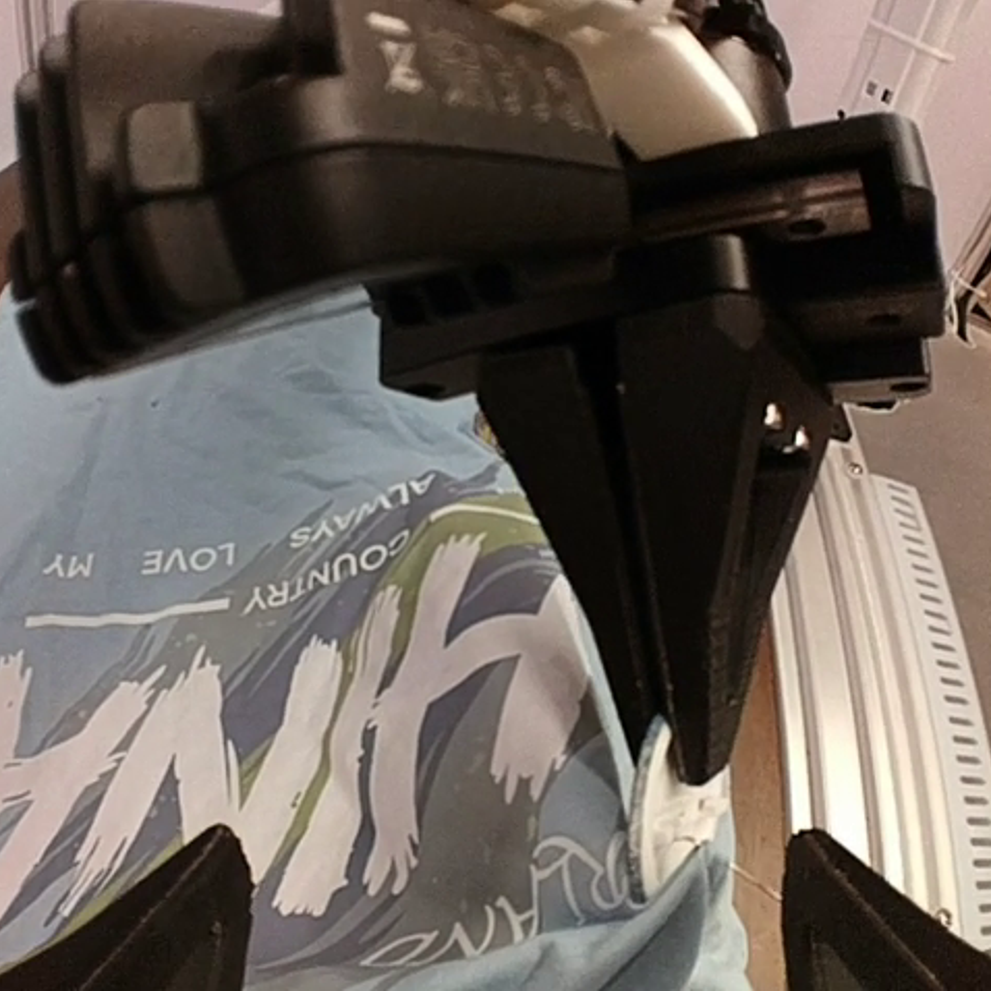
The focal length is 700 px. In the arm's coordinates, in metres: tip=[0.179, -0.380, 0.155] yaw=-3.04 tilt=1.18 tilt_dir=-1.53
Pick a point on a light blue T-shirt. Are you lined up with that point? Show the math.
Light blue T-shirt: pixel (239, 585)
Spot straight below the gripper: (445, 965)
Error right in the image: about -0.097 m
Error up in the image: about 0.142 m
Image right, in the arm's axes = (cos(yaw), sin(yaw)) = (cos(-3.04), sin(-3.04)) = (-0.995, -0.101)
Image up, in the arm's axes = (-sin(yaw), cos(yaw)) = (0.101, -0.995)
Move = error right * image right + error up * image up = -0.097 * (-0.995, -0.101) + 0.142 * (0.101, -0.995) = (0.111, -0.131) m
Target = tip + move = (0.179, -0.380) + (0.111, -0.131) = (0.290, -0.511) m
Length of the move = sqrt(0.111^2 + (-0.131)^2) = 0.172 m
Lined up (within 0.02 m)? 0.172 >= 0.02, so no
